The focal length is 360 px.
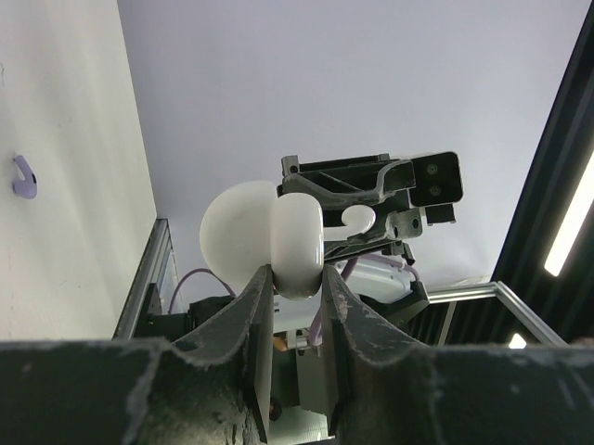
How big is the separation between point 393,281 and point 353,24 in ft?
1.630

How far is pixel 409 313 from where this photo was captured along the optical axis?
1.710 feet

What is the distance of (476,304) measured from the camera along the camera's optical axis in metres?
2.833

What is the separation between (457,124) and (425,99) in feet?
0.353

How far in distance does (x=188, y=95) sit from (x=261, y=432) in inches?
28.08

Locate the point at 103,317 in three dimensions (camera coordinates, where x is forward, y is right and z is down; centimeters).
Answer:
(41.8, -23.2, 11.2)

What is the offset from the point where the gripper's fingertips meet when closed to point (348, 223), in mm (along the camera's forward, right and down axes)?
(16, 23, -18)

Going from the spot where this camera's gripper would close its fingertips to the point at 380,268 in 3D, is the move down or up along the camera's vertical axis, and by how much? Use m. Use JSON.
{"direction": "down", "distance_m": 0.041}

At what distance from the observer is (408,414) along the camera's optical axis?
0.115 ft

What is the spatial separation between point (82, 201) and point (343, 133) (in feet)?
1.796

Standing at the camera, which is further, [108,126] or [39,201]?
[108,126]

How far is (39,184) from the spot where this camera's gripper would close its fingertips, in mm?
271

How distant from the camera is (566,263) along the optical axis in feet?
7.062

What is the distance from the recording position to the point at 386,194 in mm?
231

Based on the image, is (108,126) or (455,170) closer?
(455,170)

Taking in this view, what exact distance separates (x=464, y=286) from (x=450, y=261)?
100mm

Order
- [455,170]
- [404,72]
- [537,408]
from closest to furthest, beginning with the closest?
[537,408] < [455,170] < [404,72]

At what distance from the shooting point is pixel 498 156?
0.893 meters

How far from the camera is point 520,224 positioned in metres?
2.441

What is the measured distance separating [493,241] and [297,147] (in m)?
0.652

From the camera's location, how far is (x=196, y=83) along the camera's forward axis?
0.683 meters

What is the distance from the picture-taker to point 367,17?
2.228 ft

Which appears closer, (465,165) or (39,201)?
(39,201)

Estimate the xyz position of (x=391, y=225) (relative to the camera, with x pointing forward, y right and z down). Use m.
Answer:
(0.238, 0.058, 0.003)

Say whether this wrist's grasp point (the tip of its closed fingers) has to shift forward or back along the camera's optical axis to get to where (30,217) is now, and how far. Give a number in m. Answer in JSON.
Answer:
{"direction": "forward", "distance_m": 0.135}

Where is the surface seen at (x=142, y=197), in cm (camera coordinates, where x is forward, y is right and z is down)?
(62.7, -27.9, -4.2)

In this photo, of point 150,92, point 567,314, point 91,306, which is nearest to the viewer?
point 91,306
